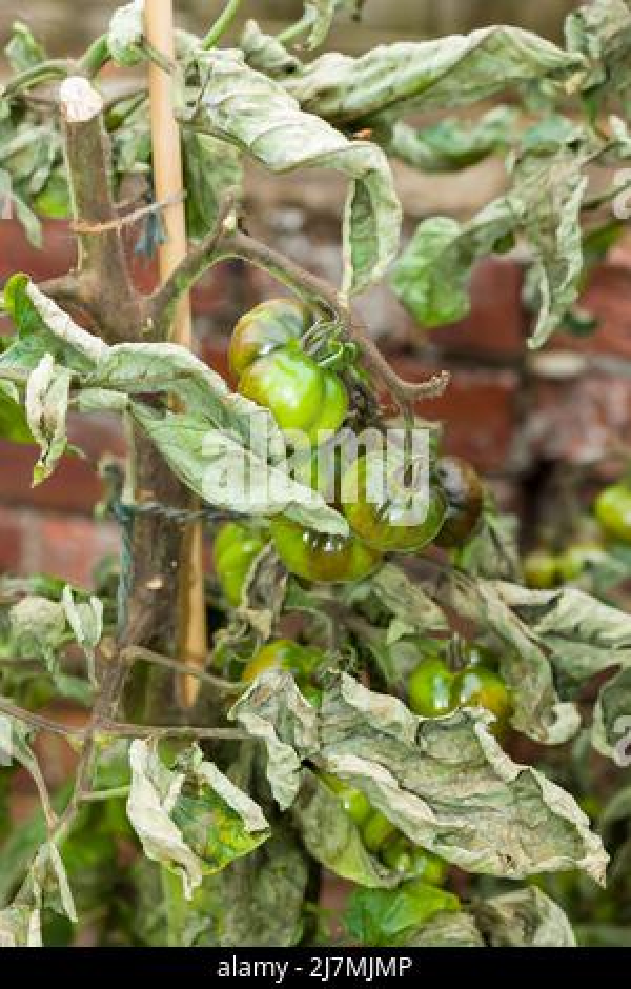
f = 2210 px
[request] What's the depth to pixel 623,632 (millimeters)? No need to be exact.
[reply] 1167 mm.
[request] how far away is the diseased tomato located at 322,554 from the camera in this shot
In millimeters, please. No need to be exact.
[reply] 1088 mm.
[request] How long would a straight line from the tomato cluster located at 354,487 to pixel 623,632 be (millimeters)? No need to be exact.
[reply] 195 mm.
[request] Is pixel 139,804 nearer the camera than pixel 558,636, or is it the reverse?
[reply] Pixel 139,804.
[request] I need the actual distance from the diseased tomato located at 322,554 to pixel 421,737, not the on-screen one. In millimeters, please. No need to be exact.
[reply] 102 mm.
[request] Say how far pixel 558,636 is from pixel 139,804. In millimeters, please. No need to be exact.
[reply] 295 mm.
